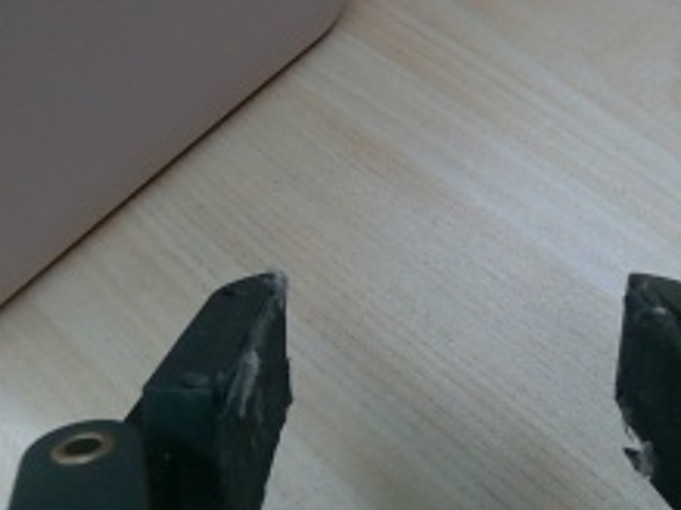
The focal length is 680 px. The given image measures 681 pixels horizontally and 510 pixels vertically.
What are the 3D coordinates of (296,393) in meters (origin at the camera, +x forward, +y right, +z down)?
(0.136, -0.008, 0.028)

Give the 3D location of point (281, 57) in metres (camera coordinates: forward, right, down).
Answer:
(0.170, -0.014, -0.049)

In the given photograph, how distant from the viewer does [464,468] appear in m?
0.124

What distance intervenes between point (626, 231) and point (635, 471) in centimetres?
5.1

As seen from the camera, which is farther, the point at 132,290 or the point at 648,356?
the point at 132,290

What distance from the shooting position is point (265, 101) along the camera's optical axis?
0.174 meters

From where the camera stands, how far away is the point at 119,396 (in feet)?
0.467

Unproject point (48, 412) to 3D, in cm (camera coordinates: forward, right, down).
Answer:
(14.3, -6.0, 3.3)

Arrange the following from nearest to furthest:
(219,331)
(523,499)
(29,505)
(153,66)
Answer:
(29,505)
(219,331)
(523,499)
(153,66)

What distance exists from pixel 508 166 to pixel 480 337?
0.043 metres

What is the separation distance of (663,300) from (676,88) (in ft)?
0.309

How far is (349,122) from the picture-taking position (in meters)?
0.167

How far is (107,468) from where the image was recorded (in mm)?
64

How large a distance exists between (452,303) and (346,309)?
2.2cm

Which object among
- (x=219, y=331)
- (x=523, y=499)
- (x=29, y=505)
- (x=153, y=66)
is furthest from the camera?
(x=153, y=66)

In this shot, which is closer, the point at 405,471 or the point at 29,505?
the point at 29,505

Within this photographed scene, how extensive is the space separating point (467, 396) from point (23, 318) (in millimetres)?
99

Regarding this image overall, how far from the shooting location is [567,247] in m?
0.142

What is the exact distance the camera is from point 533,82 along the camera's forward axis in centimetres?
16.4

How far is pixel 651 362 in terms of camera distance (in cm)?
8.4

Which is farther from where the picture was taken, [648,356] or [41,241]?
[41,241]

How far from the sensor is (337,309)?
14.4cm

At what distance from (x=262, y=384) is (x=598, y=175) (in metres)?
0.100
